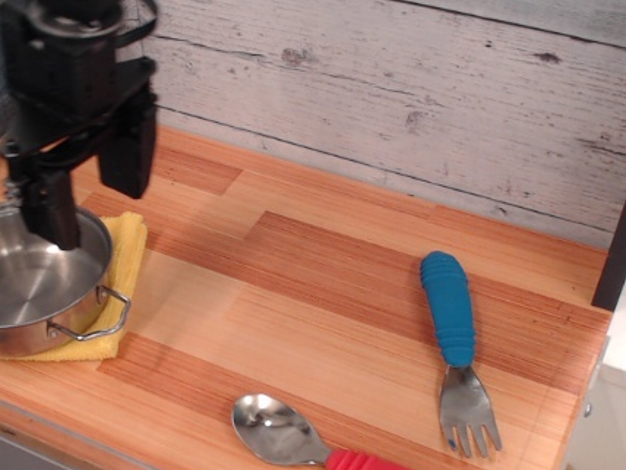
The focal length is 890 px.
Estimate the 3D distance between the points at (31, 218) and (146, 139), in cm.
7.0
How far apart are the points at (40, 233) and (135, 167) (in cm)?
6.1
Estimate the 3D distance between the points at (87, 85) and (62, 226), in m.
0.067
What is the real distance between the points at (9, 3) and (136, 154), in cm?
9.9
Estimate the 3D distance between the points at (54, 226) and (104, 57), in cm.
8.1
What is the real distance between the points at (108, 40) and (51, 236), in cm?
10.0
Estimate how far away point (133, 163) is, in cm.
45.9
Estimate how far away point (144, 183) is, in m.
0.468
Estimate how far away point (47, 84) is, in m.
0.398
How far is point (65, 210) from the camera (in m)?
0.413
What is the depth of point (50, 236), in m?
0.435
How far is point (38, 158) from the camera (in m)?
0.396
